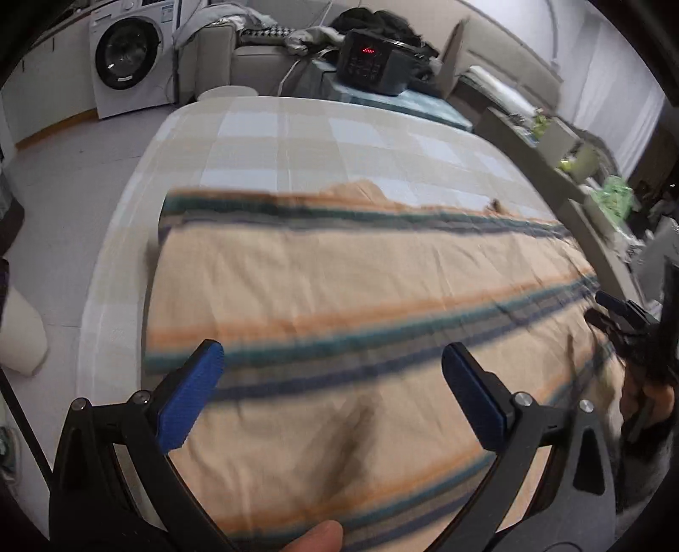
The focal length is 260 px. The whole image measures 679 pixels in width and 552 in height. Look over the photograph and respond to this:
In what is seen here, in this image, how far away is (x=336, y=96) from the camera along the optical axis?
0.806 metres

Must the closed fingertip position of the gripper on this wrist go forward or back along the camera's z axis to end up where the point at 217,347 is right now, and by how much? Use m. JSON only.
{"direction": "back", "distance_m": 0.030}

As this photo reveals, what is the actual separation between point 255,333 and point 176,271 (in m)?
0.067

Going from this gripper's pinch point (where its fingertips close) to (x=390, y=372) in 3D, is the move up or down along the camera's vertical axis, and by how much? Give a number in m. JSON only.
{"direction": "down", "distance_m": 0.030}

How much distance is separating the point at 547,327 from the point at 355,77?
0.997 meters

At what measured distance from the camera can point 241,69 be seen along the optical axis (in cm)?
111.1

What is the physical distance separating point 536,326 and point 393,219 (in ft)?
0.627

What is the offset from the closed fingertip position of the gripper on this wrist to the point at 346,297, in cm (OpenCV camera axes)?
(0.7, -1.5, 4.0)

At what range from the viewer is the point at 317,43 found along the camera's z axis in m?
1.069

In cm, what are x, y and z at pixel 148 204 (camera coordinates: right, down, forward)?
(-17.6, -5.8, 19.5)

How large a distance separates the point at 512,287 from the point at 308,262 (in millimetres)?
211

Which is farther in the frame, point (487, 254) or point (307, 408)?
point (487, 254)

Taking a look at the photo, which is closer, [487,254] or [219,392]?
[219,392]

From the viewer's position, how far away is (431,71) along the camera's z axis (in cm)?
107.1

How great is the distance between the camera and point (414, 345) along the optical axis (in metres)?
0.162

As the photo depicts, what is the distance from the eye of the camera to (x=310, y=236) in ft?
0.620

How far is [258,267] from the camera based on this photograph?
163 mm

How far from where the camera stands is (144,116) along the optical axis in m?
1.189

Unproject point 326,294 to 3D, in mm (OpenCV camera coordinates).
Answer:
(-6, 18, 167)

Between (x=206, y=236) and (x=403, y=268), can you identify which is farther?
(x=403, y=268)

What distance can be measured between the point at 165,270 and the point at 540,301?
1.159 ft

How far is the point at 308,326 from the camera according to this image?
151 millimetres

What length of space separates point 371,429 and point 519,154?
2.856ft

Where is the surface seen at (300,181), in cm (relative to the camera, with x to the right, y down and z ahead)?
(-3.6, -8.7, 25.6)

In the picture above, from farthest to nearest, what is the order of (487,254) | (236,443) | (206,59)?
(206,59), (487,254), (236,443)

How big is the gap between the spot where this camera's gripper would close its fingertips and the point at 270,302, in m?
0.047

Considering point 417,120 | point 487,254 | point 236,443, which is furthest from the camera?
point 417,120
